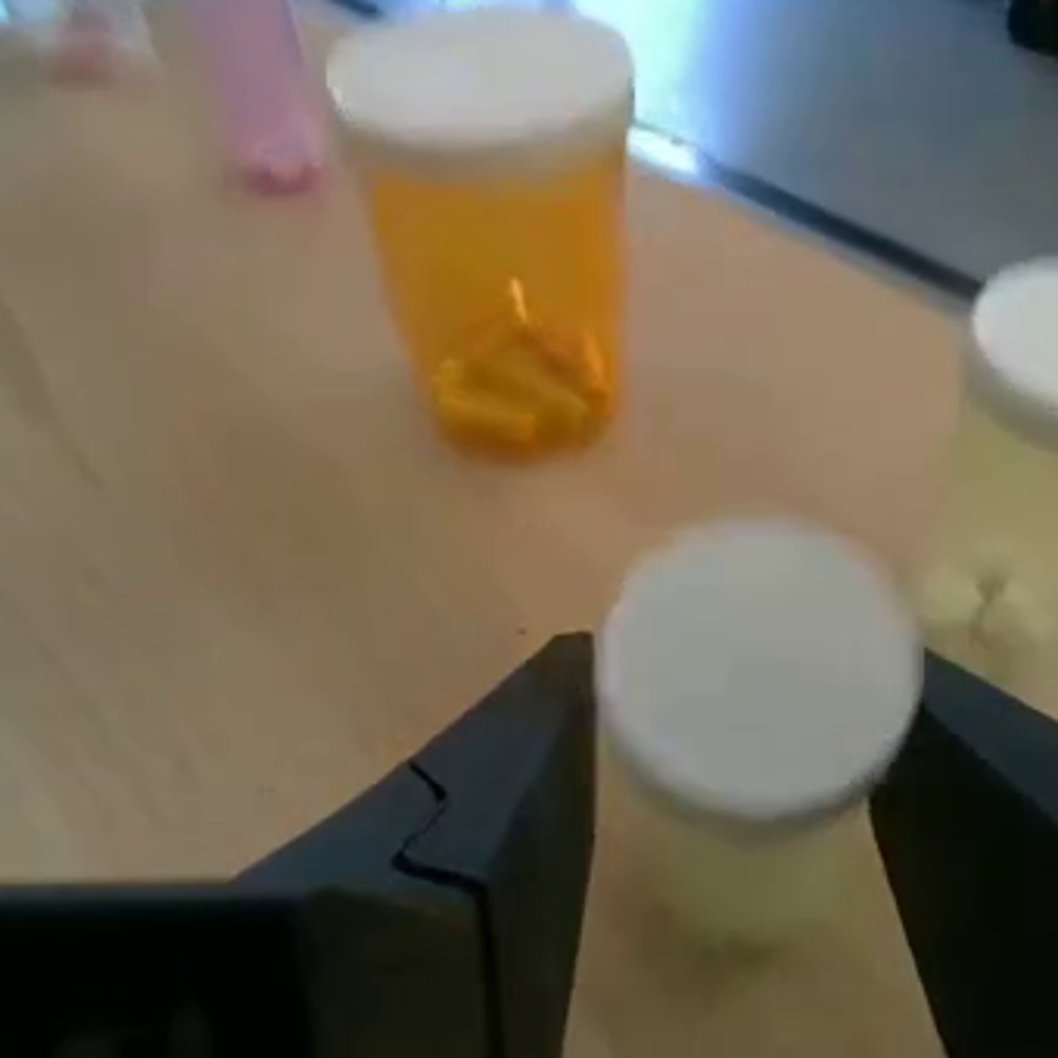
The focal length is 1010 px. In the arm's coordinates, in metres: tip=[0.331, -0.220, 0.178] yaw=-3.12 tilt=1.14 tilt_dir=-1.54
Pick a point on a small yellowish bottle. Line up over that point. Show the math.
Small yellowish bottle: at (757, 714)
Going straight down, the gripper lands at: (739, 674)
Gap right in the image ≈ 0.000 m
Gap up in the image ≈ -0.016 m
Image right, in the arm's axes = (cos(yaw), sin(yaw)) = (cos(-3.12), sin(-3.12)) = (-1.000, -0.022)
Image up, in the arm's axes = (-sin(yaw), cos(yaw)) = (0.022, -1.000)
Move = gap right × image right + gap up × image up = 0.000 × (-1.000, -0.022) + (-0.016) × (0.022, -1.000) = (0.000, 0.016) m
Target = tip + move = (0.331, -0.220) + (0.000, 0.016) = (0.331, -0.204) m
Distance to move = √(0.000² + 0.016²) = 0.016 m
Lined up already (within 0.02 m)? 0.016 < 0.02, so yes
